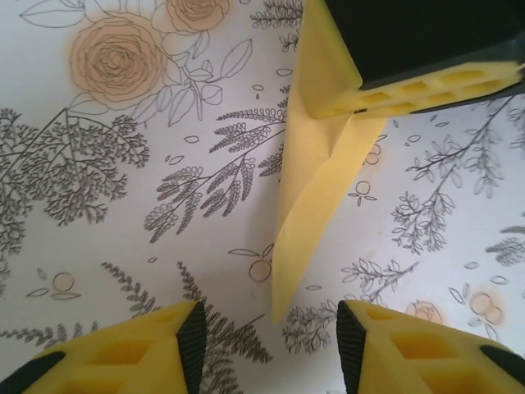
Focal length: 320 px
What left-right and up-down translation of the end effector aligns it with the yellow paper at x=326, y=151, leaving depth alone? 21 mm right and 35 mm up should do it.
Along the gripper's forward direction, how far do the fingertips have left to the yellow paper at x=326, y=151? About 47 mm.
